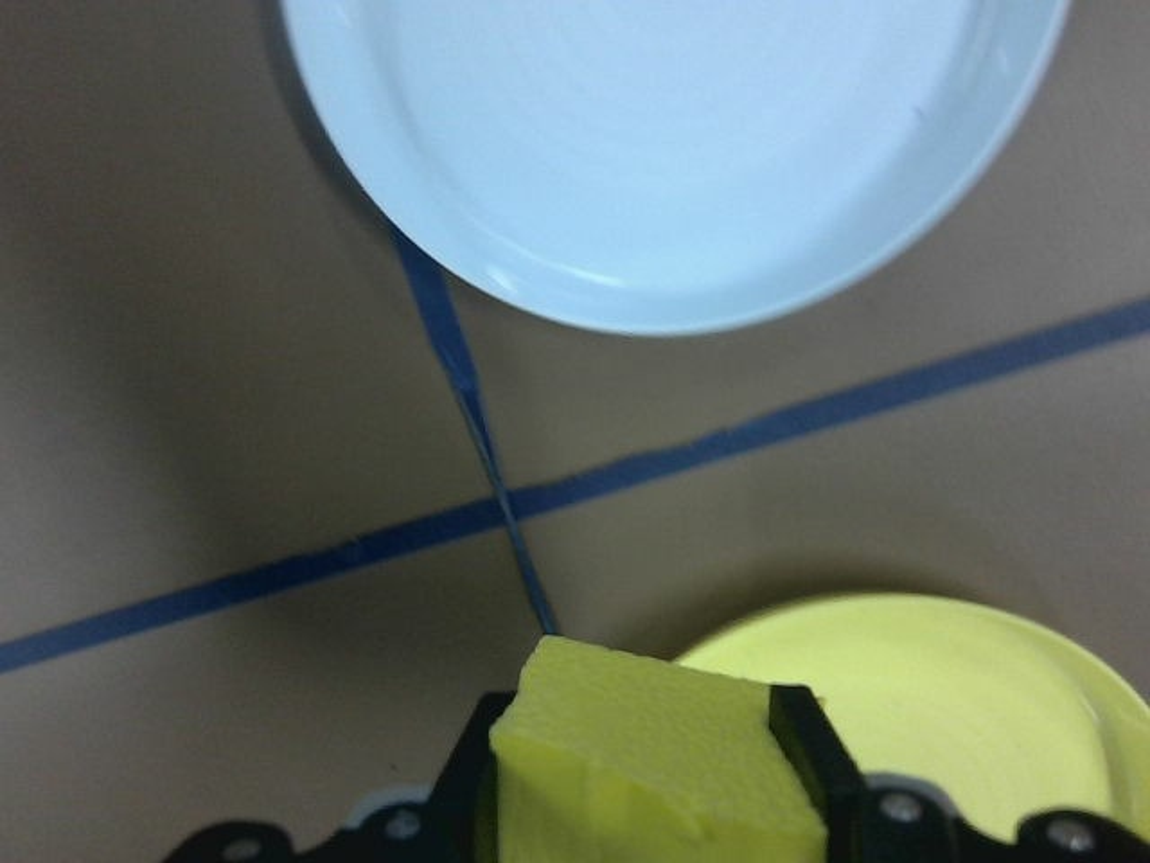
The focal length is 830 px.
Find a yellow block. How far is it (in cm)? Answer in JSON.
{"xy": [649, 765], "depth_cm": 12.9}
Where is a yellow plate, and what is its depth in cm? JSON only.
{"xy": [933, 694], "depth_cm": 26.7}
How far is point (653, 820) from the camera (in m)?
0.124
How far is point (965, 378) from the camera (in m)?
0.243
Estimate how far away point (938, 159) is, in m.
0.221
